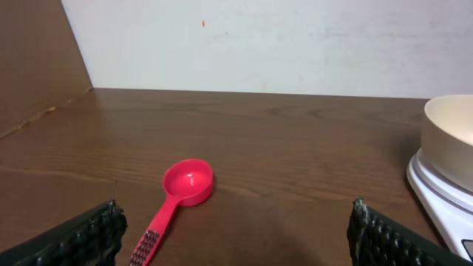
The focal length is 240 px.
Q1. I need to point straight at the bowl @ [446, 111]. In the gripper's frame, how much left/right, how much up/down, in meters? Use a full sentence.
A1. In the end effector's frame, pointing the fingers straight at the bowl @ [446, 111] calls for a shift of 0.288 m right and 0.045 m down.

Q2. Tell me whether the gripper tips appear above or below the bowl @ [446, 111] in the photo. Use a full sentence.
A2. In the photo, the gripper tips are below the bowl @ [446, 111].

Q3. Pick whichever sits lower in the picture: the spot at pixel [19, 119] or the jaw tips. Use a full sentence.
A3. The jaw tips are lower in the picture.

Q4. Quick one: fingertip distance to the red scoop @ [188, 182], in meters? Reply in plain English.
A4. Straight-line range from the fingertips to the red scoop @ [188, 182]: 0.247 m.

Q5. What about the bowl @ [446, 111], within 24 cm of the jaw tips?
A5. no

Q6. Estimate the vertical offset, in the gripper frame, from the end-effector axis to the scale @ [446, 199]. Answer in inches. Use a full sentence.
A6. The gripper's vertical error to the scale @ [446, 199], expressed in its own frame, is 4.5 in down.

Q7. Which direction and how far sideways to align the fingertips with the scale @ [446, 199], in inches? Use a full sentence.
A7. The lateral shift required before the jaws line up with the scale @ [446, 199] is 9.3 in right.

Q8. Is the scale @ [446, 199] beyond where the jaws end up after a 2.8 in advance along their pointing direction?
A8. yes

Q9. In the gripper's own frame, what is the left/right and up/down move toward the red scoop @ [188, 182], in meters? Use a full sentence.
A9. In the tool frame, pointing the fingers straight at the red scoop @ [188, 182] calls for a shift of 0.069 m left and 0.133 m down.

